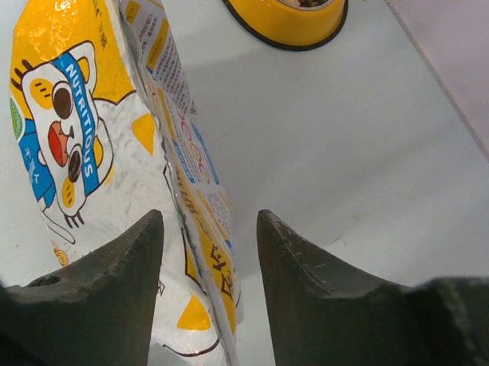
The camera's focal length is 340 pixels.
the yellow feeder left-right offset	12.3cm to the right
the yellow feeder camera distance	50.1cm
